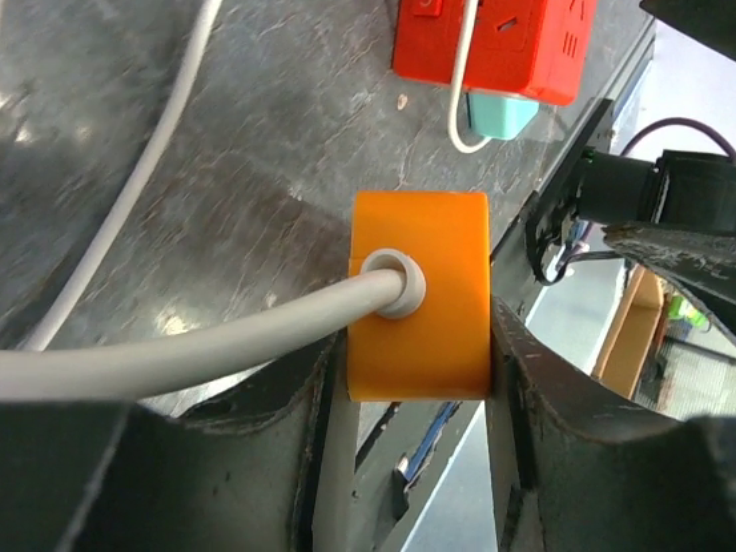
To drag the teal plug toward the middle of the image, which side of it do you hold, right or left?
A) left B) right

A

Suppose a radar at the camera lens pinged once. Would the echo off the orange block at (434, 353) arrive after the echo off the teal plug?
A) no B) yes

A

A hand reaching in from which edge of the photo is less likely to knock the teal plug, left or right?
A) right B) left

B

